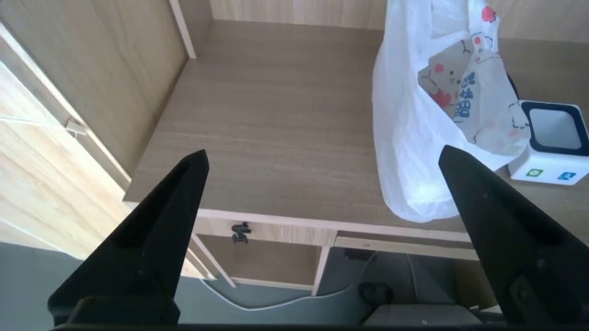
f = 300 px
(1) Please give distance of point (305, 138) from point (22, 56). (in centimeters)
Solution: 34.5 centimeters
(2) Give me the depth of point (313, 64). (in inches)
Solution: 23.1 inches
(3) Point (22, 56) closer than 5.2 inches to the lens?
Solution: no
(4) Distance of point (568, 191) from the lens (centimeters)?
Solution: 43.4 centimeters
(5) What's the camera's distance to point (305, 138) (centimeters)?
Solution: 48.6 centimeters
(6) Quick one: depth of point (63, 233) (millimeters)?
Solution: 763 millimeters
